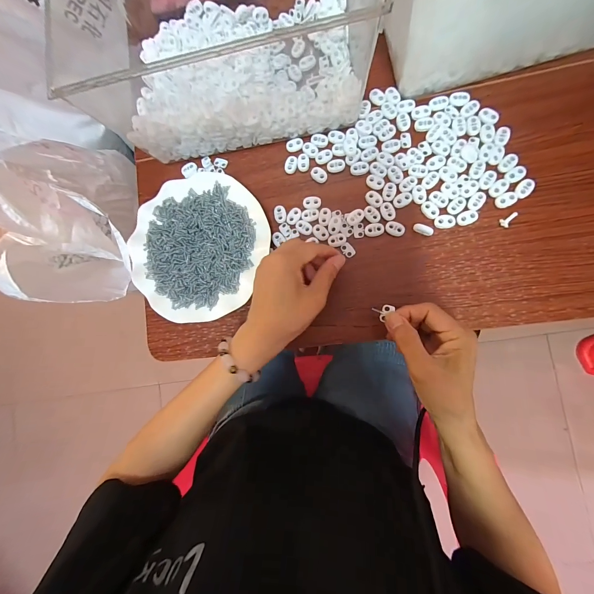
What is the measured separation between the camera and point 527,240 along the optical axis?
31.0 cm

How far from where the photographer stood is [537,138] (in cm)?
31.3

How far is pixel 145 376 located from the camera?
6.020 feet

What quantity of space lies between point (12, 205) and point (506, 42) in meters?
0.744

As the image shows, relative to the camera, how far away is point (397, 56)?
333 millimetres

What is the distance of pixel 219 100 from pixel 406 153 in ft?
0.775

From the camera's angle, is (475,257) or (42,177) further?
(42,177)

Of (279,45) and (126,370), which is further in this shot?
(126,370)

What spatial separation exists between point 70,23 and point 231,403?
72.6 cm

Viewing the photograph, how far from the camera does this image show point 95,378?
1.571 m

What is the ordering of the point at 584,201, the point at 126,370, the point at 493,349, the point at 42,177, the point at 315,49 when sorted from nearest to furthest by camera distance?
1. the point at 584,201
2. the point at 315,49
3. the point at 42,177
4. the point at 493,349
5. the point at 126,370

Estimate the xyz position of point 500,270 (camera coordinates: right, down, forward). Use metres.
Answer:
(0.232, -0.031, 0.311)

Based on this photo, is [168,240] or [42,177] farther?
[42,177]

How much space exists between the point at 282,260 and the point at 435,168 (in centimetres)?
22.5

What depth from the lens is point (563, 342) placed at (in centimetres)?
74.5

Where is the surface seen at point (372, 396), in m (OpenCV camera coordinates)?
(0.121, 0.162, 0.441)

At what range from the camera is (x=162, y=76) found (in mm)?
361

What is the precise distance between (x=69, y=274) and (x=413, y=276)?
0.803 m

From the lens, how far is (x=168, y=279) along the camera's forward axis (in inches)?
13.84

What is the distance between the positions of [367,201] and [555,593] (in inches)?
17.27

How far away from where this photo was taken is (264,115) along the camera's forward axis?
12.82 inches

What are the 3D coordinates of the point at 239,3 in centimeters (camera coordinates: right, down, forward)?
(-7.3, -37.3, 34.6)

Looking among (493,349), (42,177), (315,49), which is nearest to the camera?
(315,49)
